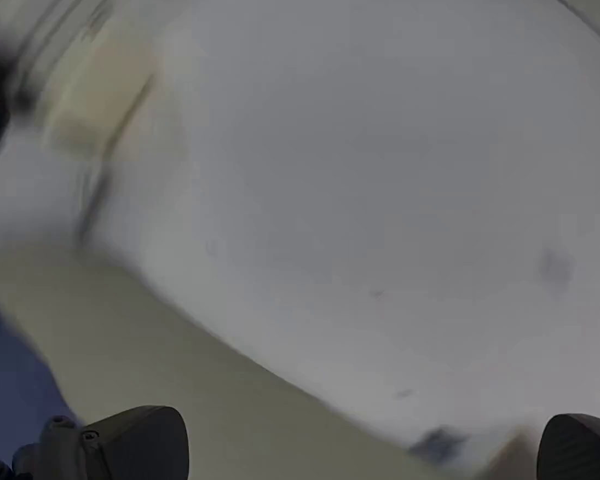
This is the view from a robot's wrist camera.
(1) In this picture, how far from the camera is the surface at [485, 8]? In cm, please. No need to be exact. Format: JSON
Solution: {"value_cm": 119}
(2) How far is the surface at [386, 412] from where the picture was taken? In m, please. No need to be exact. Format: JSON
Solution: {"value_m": 1.09}
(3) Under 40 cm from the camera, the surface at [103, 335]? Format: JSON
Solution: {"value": false}
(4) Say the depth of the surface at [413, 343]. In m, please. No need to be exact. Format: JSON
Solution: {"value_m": 1.11}
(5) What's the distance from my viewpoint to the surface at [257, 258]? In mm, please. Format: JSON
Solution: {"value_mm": 1181}
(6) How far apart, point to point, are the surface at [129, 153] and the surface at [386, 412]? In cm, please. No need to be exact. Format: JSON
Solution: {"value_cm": 159}
